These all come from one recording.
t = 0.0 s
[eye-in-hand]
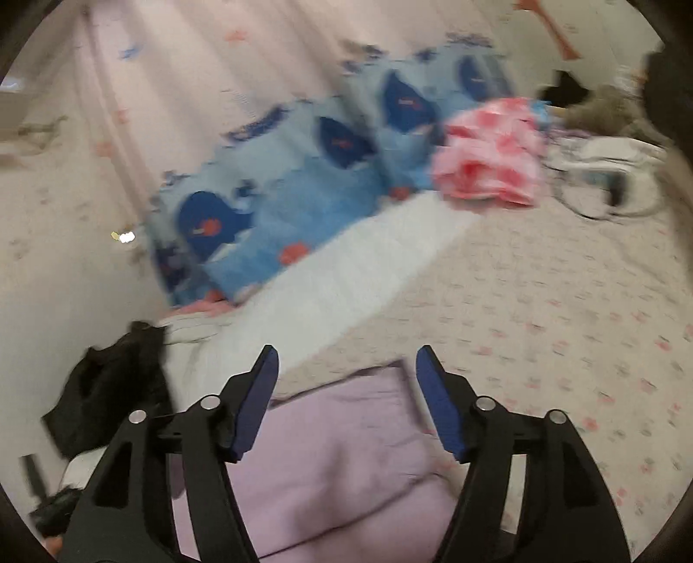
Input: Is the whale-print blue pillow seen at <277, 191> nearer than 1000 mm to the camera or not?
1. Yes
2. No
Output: 1.
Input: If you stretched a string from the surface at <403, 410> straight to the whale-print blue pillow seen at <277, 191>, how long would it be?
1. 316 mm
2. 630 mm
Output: 2.
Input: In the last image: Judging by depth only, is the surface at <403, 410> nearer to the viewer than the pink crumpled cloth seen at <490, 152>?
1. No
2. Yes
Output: 2.
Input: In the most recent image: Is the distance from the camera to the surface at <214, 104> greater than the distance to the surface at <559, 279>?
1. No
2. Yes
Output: 2.
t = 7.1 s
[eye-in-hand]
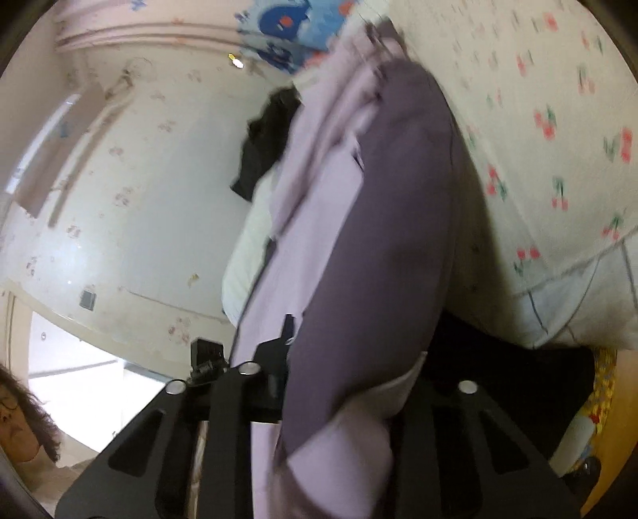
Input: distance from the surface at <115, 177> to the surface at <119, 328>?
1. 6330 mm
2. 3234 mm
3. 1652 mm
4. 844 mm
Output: 4.
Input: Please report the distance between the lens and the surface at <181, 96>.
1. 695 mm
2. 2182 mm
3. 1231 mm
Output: 3.
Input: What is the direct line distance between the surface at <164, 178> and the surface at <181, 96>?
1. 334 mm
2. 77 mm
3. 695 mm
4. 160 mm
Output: 3.
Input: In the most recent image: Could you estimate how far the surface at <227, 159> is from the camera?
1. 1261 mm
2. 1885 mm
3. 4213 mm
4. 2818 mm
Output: 1.
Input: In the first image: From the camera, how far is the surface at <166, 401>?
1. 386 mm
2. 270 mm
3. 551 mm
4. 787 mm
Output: 3.
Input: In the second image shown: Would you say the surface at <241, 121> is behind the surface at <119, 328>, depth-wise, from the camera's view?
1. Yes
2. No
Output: 1.
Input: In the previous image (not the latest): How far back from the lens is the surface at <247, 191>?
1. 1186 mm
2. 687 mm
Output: 2.
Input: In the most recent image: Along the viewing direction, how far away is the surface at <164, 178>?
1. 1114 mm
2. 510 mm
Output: 1.
